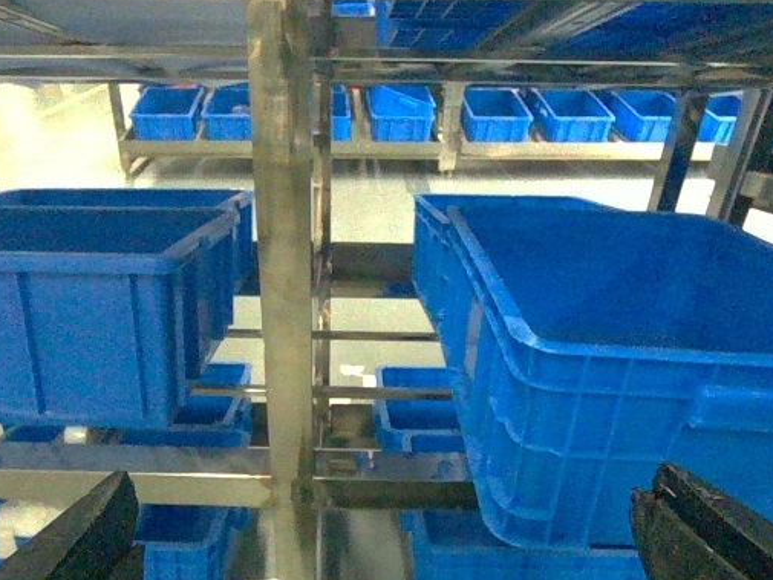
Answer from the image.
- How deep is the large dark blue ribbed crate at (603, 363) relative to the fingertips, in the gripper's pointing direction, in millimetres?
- 243 millimetres
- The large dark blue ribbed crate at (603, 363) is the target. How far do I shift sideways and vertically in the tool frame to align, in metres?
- Right 0.155 metres, down 0.137 metres
